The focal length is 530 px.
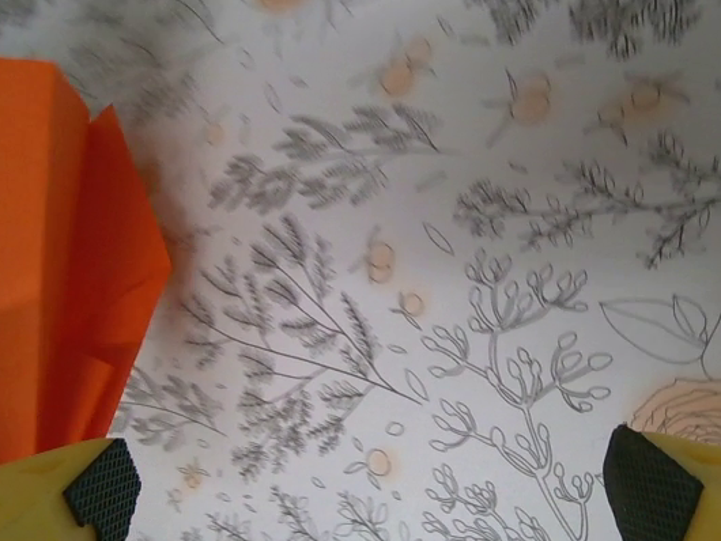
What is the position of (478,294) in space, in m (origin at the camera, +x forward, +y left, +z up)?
(0.162, -0.036, -0.007)

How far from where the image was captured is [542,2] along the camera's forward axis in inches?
5.98

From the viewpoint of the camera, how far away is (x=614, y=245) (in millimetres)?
141

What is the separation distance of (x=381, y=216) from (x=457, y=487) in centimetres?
9.0

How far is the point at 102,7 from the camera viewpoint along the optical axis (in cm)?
27.5

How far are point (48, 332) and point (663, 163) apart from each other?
0.203m

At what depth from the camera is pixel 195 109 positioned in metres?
0.233

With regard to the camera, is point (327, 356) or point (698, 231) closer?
point (698, 231)

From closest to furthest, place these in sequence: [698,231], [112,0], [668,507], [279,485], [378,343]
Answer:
[668,507] → [698,231] → [378,343] → [279,485] → [112,0]

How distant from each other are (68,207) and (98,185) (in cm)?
1.8

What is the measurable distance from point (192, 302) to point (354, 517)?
111 millimetres

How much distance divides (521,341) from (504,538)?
58mm

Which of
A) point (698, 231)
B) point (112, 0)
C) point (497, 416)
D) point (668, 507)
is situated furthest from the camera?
point (112, 0)

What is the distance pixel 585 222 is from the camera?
0.475ft

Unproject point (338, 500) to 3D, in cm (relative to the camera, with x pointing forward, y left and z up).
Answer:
(18.9, 0.8, -8.1)

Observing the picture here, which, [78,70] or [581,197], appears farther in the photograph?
[78,70]

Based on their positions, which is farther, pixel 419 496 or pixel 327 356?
pixel 327 356

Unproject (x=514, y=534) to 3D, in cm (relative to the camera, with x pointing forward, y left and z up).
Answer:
(15.5, -4.5, -7.7)

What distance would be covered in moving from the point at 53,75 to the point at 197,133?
0.198 ft

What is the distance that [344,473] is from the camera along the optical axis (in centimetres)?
18.7

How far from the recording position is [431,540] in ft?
0.553

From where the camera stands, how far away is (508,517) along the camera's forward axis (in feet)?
0.511

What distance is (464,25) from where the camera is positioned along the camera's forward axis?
16.5 centimetres
